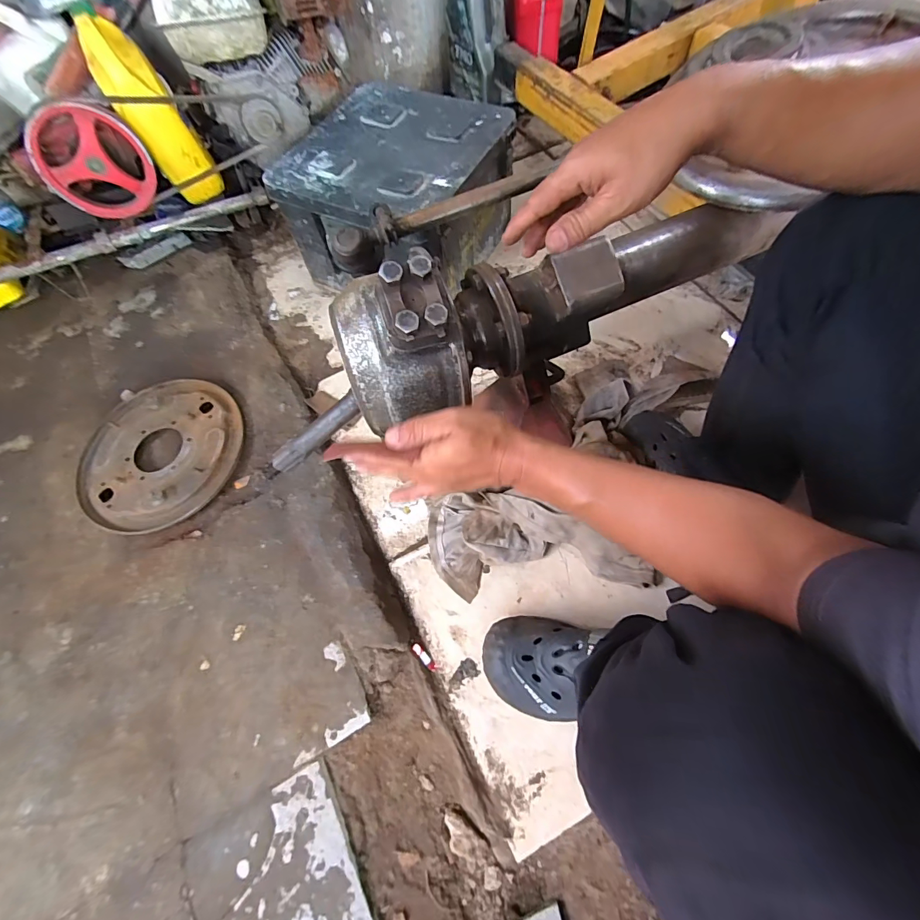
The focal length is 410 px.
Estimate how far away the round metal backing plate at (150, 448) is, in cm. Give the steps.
Endpoints: (80, 458), (240, 458)
Physical size ≈ 29.5 cm
Size in the image = 240 − 80 = 160 px
Depth = focal length × physical size / size in the image = 410 × 29.5 / 160 = 75.6 cm
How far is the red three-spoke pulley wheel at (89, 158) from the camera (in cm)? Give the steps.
Endpoints: (27, 120), (154, 203)
Physical size ≈ 29.4 cm
Size in the image = √((154 − 27)² + (203 − 120)²) = 152 px
Depth = focal length × physical size / size in the image = 410 × 29.4 / 152 = 79.3 cm
